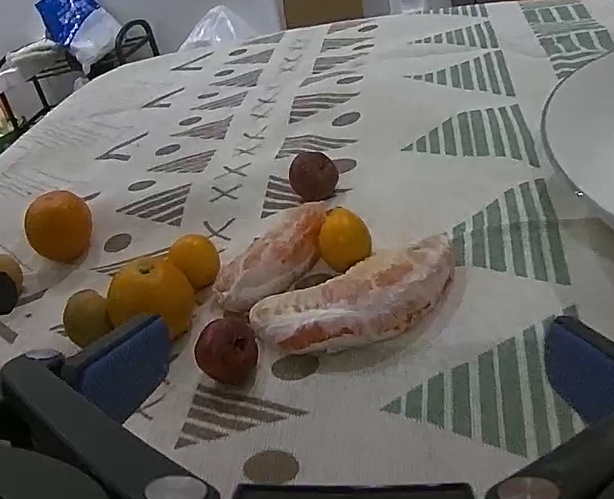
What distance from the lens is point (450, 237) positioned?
0.865ft

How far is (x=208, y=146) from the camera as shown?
393 mm

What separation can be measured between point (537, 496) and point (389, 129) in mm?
306

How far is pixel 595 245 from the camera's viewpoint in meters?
0.23

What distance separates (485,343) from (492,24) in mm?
336

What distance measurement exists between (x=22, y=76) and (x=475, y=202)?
2.07 m

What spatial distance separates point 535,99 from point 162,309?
24.6 centimetres

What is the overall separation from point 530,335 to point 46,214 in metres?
0.26

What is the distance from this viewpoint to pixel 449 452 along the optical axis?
182 mm

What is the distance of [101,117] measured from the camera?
0.51m

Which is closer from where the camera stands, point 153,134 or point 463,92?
point 463,92

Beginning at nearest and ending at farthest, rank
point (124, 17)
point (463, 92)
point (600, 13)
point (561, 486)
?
1. point (561, 486)
2. point (463, 92)
3. point (600, 13)
4. point (124, 17)

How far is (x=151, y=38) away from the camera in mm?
1899

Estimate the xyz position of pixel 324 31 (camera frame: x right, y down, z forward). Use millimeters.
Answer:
(15, -204, 541)

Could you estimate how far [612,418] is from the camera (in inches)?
2.78

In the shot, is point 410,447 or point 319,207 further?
point 319,207

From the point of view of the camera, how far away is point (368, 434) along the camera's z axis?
19.7 centimetres

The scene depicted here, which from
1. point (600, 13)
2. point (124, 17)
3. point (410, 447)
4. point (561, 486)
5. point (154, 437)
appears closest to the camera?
point (561, 486)

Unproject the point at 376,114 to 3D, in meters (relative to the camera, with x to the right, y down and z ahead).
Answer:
(0.042, -0.083, 0.362)

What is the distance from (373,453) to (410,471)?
14mm

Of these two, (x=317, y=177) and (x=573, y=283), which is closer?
(x=573, y=283)

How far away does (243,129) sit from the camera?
402 mm

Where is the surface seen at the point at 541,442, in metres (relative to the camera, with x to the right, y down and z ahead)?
(0.073, 0.063, 0.174)
